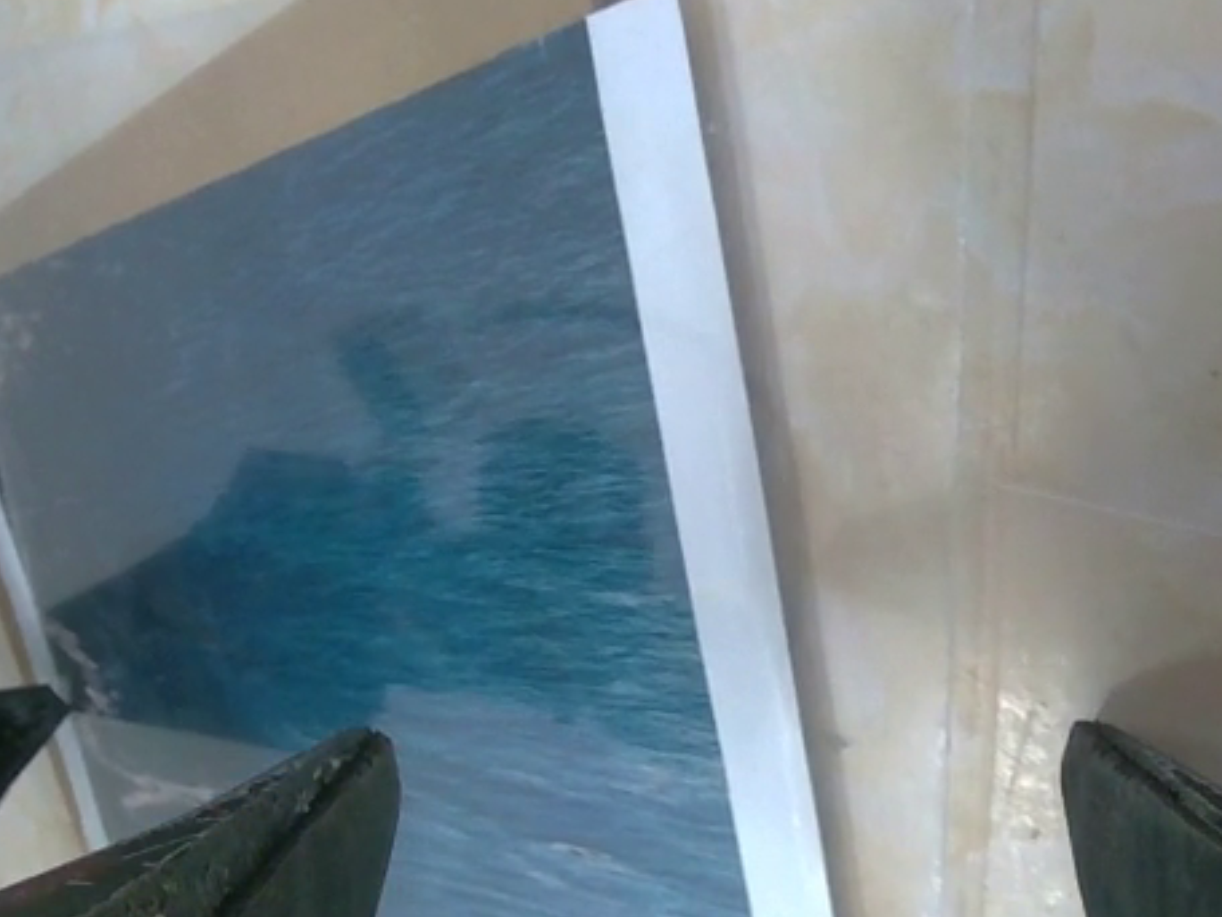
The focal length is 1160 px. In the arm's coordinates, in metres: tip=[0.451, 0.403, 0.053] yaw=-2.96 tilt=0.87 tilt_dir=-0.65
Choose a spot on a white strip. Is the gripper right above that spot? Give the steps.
White strip: pixel (639, 41)
Going straight down, the gripper lands at: (849, 689)
Offset right in the image ≈ -0.034 m
Offset up in the image ≈ 0.090 m
Image right, in the arm's axes = (cos(yaw), sin(yaw)) = (cos(-2.96), sin(-2.96)) = (-0.984, -0.181)
Image up, in the arm's axes = (-sin(yaw), cos(yaw)) = (0.181, -0.984)
Move = offset right * image right + offset up * image up = -0.034 * (-0.984, -0.181) + 0.090 * (0.181, -0.984) = (0.050, -0.082) m
New position = tip + move = (0.451, 0.403) + (0.050, -0.082) = (0.501, 0.321) m
Distance to move = sqrt(0.050^2 + (-0.082)^2) = 0.096 m
Lined up (within 0.02 m)? 0.096 >= 0.02, so no
